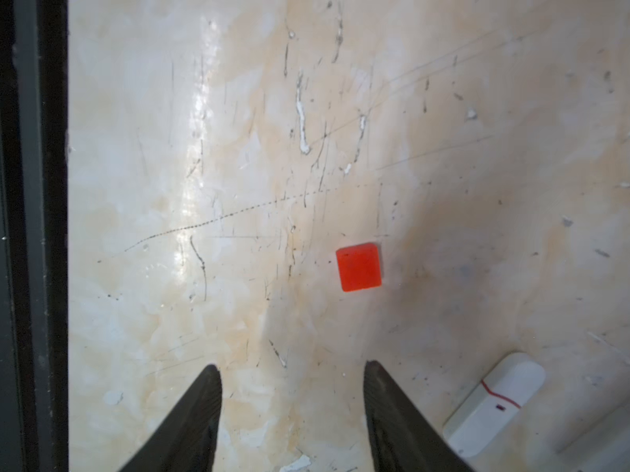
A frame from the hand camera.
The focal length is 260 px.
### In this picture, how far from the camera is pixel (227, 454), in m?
About 0.15 m.

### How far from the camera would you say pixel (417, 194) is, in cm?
About 11 cm.

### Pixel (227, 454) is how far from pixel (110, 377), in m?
About 0.08 m.

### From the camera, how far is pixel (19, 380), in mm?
About 131 mm.

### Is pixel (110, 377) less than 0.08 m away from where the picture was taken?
No.

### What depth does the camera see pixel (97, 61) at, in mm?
About 93 mm.

